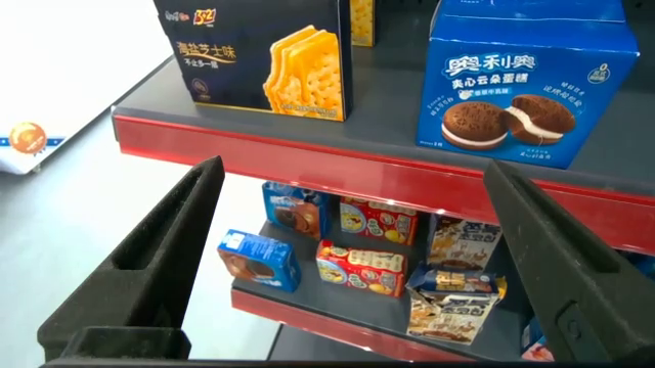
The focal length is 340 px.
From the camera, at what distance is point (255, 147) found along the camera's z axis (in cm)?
31.6

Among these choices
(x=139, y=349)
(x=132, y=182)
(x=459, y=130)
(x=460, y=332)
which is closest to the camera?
(x=139, y=349)

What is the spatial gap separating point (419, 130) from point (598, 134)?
0.497 ft

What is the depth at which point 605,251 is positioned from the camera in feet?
0.269

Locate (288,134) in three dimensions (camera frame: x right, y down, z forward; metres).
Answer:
(-0.037, -0.050, 0.308)

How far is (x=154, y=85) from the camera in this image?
376mm

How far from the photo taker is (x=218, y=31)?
0.930 ft

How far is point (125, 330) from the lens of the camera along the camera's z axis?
0.212 feet

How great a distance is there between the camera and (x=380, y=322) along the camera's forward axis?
22.88 inches

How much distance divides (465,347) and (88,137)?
190.6cm

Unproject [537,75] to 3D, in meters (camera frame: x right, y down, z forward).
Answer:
(0.139, -0.076, 0.221)

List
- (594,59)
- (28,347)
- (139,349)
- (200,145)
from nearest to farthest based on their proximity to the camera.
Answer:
(139,349)
(594,59)
(200,145)
(28,347)

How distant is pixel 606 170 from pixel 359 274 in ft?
1.324

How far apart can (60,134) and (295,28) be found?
5.949 ft

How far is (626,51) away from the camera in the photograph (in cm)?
19.7

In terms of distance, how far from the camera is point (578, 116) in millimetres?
230

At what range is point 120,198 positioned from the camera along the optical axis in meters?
1.411

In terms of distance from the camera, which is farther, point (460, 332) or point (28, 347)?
point (28, 347)

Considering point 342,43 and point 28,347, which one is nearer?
point 342,43

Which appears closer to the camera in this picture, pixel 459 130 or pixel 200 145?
pixel 459 130

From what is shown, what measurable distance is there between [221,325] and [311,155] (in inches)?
36.48

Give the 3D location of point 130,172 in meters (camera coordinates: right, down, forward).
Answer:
(-0.925, -0.077, 1.548)

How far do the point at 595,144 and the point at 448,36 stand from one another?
6.23 inches
